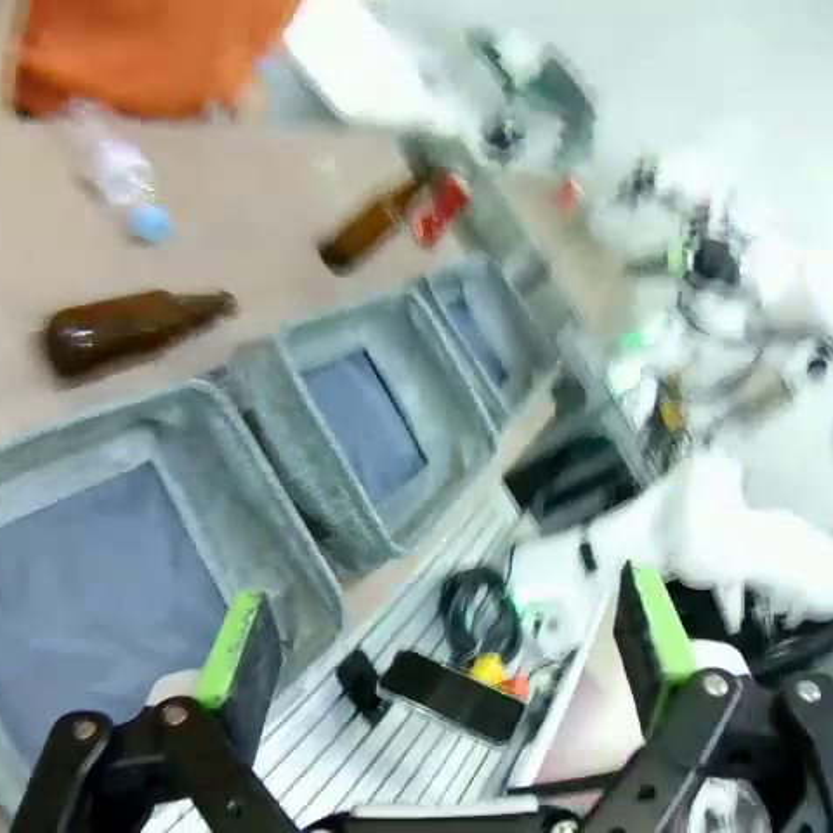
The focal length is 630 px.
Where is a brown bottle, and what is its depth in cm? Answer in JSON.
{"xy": [85, 337], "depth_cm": 44.1}
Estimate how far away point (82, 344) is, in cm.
43.8
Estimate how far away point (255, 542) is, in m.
0.49
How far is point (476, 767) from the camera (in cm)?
76.8
